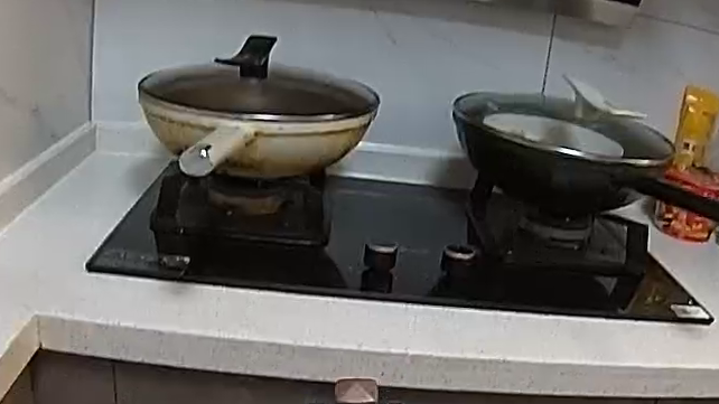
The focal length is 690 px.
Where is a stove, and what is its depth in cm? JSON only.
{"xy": [299, 236], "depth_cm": 87.0}
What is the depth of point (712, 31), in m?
1.123
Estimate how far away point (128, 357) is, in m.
0.654
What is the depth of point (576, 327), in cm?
74.8
